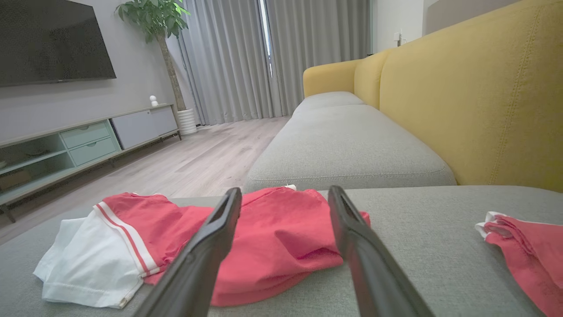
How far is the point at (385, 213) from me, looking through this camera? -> 31.4 cm
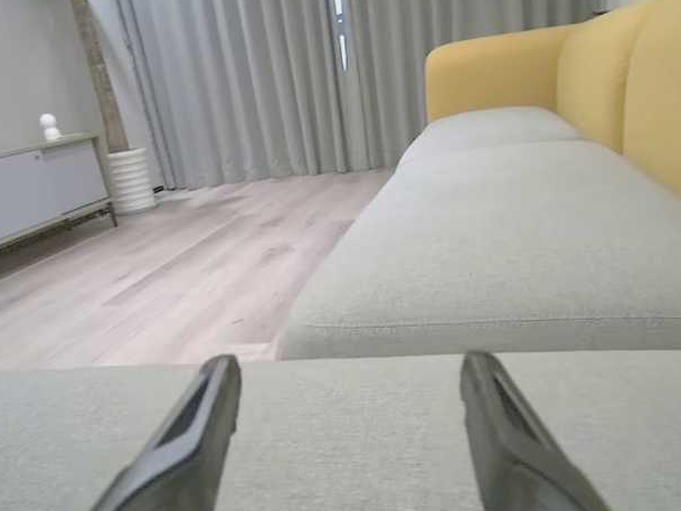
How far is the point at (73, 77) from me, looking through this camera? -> 338.0 cm
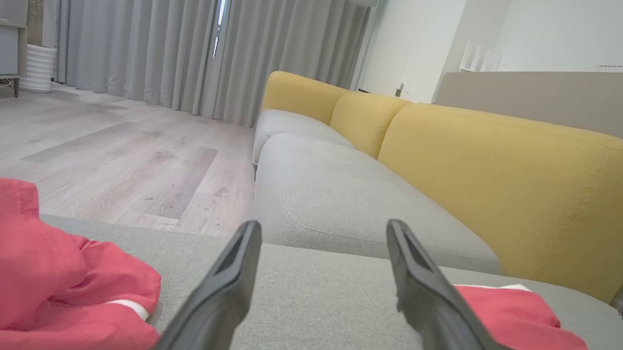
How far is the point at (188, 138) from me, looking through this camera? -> 242.3 cm
